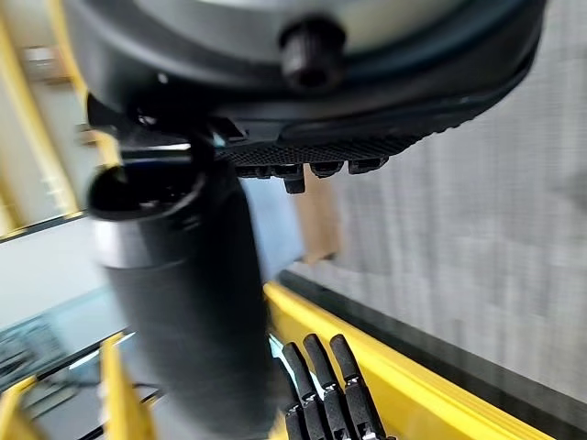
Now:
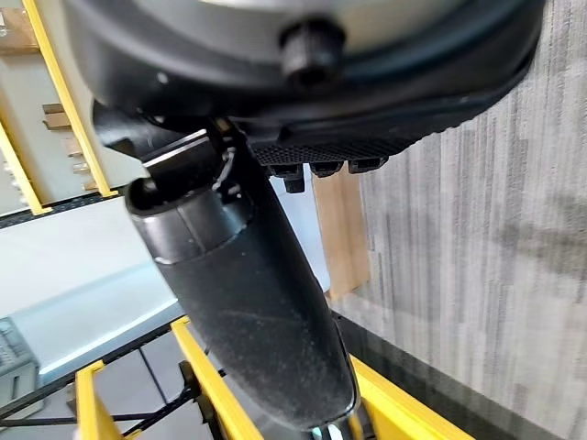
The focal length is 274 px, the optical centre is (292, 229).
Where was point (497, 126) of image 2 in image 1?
hidden
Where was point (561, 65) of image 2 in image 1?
hidden
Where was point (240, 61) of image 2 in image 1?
on the gripper
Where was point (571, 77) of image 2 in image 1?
hidden
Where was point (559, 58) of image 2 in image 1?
hidden
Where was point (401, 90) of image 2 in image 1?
on the gripper
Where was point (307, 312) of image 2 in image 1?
on the gripper
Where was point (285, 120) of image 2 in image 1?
on the gripper
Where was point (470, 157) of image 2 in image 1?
hidden
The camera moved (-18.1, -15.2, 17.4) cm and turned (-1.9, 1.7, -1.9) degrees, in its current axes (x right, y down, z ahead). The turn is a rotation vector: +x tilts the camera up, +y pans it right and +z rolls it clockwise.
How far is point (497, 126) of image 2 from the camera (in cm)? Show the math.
Match in image 1: hidden, so can't triangulate
Estimated depth: about 55.9 cm
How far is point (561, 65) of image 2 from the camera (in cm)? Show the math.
Match in image 1: hidden, so can't triangulate
Estimated depth: about 44.8 cm
